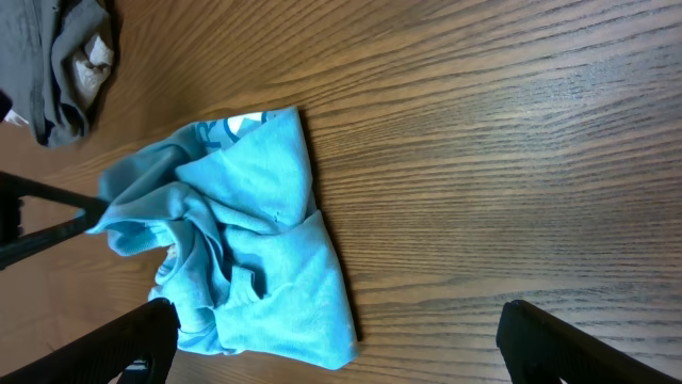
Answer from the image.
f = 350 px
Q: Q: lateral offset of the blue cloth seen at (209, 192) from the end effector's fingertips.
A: 11.3 centimeters to the left, roughly.
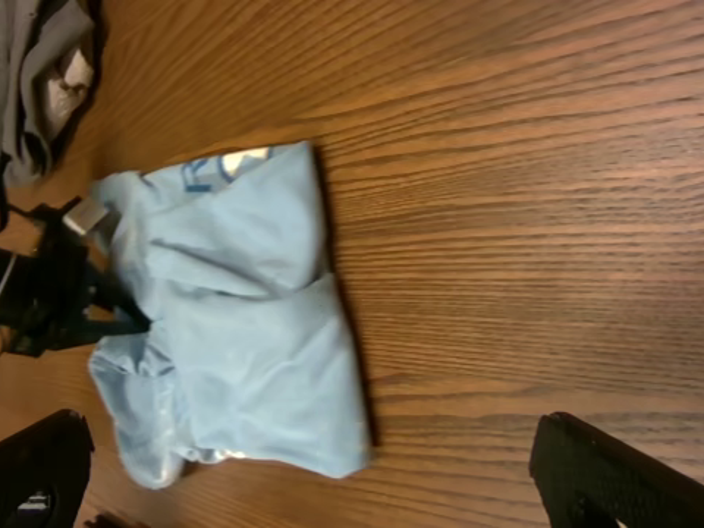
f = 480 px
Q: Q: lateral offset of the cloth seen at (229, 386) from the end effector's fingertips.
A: 5.7 centimeters to the left, roughly.
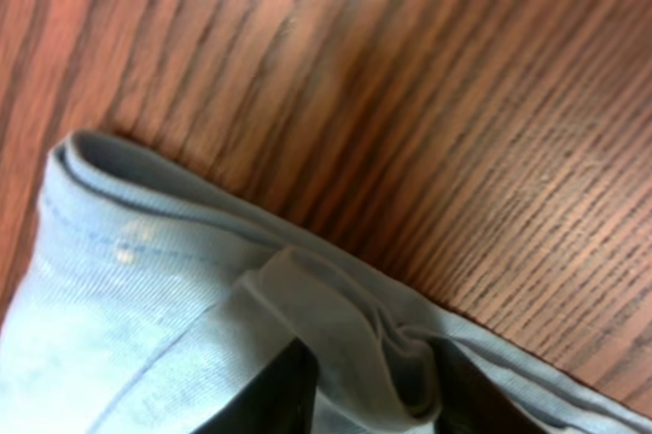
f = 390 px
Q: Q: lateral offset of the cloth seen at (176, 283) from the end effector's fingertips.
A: 4.1 centimeters to the left, roughly.
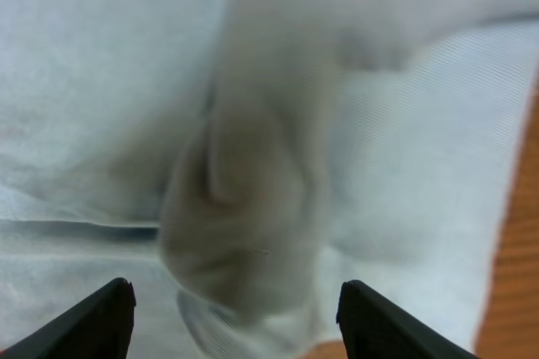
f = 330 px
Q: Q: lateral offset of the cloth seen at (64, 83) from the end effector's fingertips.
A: 6.5 centimeters to the left, roughly.
